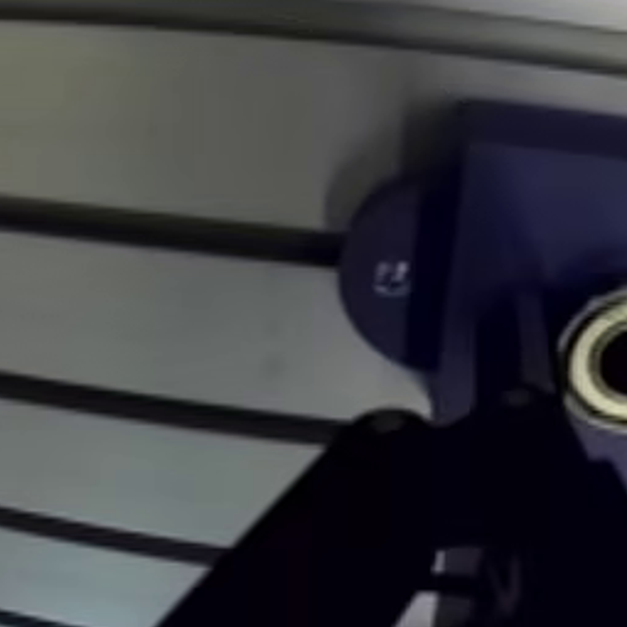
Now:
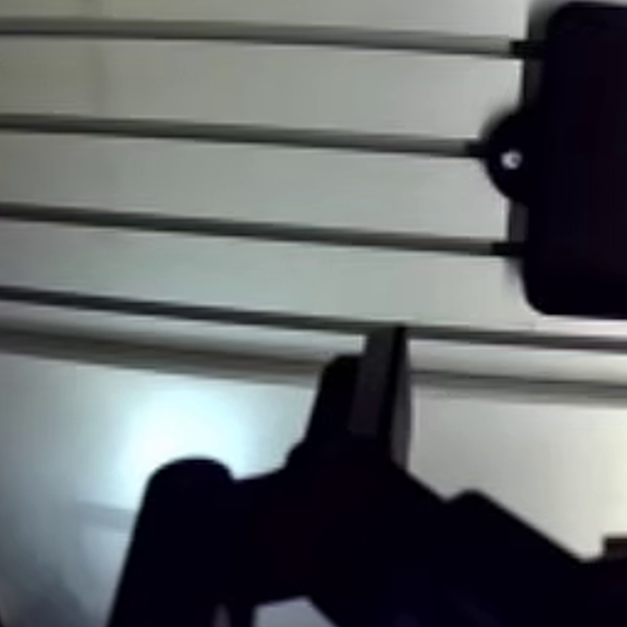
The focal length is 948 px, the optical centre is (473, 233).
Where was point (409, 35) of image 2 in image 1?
hidden
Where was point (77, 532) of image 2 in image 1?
out of view
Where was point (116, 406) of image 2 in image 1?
out of view
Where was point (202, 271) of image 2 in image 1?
out of view
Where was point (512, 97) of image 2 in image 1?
out of view
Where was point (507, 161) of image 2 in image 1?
out of view
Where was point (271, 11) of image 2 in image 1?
[30, 497]
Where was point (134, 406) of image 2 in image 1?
out of view
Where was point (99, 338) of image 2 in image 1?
out of view
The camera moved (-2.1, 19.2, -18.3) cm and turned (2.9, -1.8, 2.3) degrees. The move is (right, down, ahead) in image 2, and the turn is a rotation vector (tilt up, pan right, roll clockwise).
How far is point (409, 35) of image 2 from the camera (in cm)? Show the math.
In image 1: hidden, so can't triangulate
Estimated depth ~ 42.9 cm
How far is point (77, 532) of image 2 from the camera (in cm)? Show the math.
In image 1: out of view, so can't triangulate
Estimated depth ~ 53.3 cm
